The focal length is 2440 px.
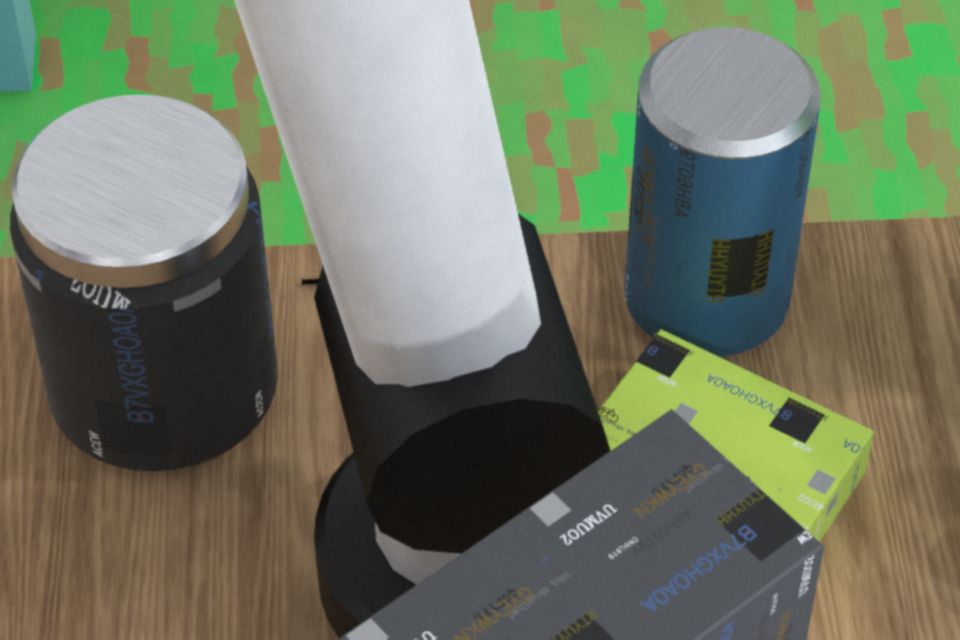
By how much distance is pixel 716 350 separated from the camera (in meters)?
0.949

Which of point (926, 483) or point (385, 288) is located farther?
point (926, 483)

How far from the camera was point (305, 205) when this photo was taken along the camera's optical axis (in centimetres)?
71.2

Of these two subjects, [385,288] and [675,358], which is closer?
[385,288]

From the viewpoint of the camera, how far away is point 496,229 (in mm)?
715

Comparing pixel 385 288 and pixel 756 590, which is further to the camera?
pixel 385 288

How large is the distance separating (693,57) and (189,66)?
155.8 centimetres

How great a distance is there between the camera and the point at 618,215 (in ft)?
7.456

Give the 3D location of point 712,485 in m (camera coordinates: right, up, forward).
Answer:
(0.062, -0.044, 0.652)

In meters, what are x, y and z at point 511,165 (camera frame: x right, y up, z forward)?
(0.030, 0.146, 2.313)

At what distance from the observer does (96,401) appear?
88.8cm

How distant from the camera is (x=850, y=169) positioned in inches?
90.92

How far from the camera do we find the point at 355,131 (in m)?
0.660

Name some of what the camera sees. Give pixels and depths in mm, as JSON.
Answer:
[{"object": "jar", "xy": [145, 281], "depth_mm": 838}]

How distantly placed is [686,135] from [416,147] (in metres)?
0.219

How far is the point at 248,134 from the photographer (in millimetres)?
2339

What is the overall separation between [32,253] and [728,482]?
307 mm

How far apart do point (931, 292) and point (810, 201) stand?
4.313 ft
